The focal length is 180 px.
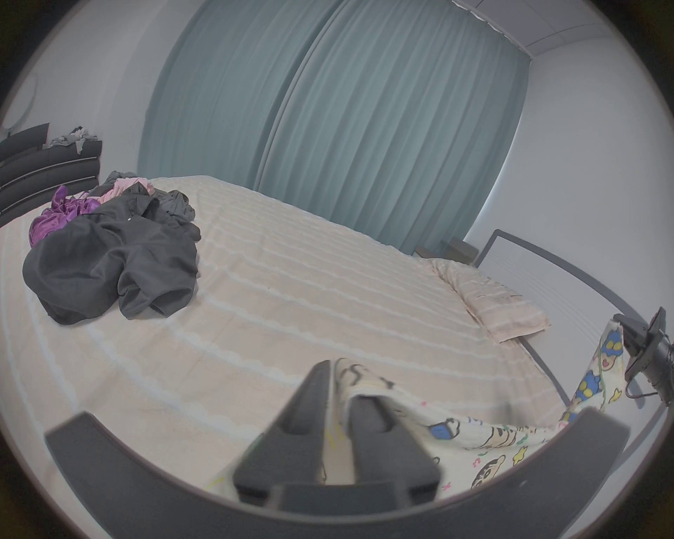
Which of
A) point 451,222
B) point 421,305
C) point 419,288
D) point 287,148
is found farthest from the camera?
point 451,222

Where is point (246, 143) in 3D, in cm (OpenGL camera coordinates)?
(-67.1, 95.2, -111.7)

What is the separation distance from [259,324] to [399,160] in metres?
1.362

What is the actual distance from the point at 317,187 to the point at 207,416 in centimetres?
134.8

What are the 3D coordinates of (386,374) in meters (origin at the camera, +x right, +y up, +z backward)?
(0.080, -0.165, -0.257)

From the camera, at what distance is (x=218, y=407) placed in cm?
13.2

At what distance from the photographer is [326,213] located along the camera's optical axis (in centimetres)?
133.0

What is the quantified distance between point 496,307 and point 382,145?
3.909ft

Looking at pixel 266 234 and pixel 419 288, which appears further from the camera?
pixel 419 288

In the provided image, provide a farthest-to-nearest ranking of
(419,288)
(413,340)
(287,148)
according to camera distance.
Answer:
(287,148), (419,288), (413,340)

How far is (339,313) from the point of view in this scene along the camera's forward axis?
350 mm

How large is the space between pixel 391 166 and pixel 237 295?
4.260 feet

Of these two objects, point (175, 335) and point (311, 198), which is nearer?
point (175, 335)

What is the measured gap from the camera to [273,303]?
0.994 ft

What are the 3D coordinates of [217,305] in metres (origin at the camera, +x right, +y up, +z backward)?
(-0.180, -0.054, -0.245)

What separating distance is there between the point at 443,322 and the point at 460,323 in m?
0.107

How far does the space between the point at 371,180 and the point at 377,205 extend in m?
0.187

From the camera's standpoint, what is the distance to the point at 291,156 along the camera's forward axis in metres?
1.159

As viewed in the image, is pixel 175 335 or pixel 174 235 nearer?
pixel 175 335

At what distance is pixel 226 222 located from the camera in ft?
1.615

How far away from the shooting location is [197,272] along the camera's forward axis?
27.7 centimetres

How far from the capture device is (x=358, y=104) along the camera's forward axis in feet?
3.200

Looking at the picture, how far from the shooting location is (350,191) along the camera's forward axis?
1.252m
